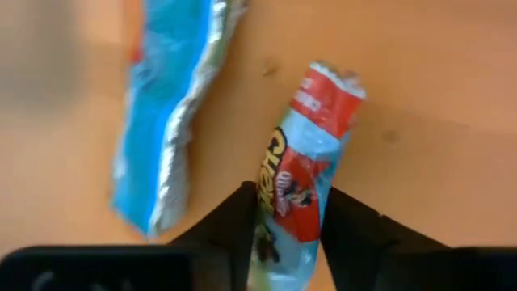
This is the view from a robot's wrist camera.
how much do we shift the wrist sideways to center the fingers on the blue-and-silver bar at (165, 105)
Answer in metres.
Left 0.046 m.
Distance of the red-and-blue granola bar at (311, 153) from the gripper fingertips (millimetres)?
33 mm.
